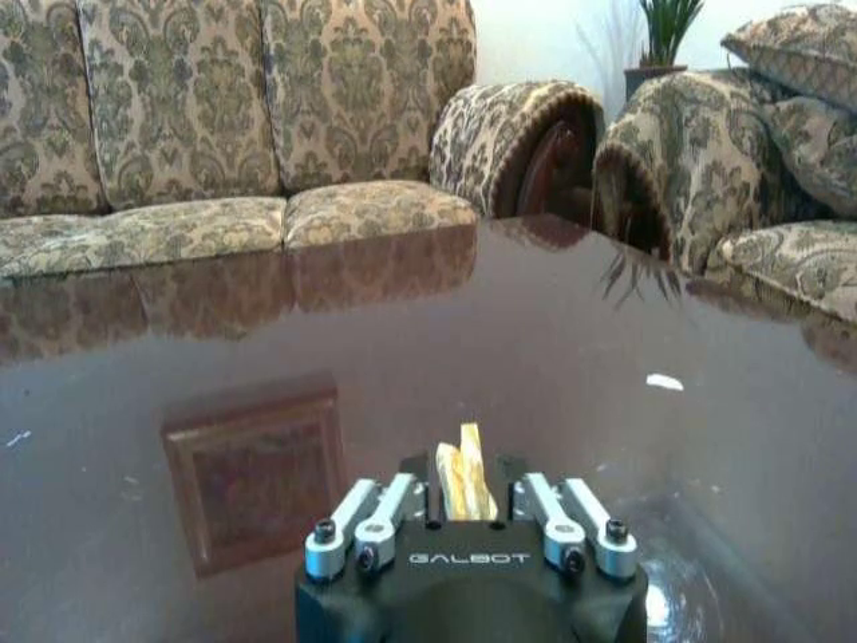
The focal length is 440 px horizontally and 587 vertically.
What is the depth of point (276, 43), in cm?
143.2
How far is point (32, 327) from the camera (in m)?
0.436
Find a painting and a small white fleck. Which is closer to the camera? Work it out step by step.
Painting: at (257, 469), depth ≈ 24.7 cm
Small white fleck: at (659, 381), depth ≈ 30.3 cm
Compare the depths: 24.7 < 30.3
Closer: painting
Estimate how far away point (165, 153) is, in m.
1.369
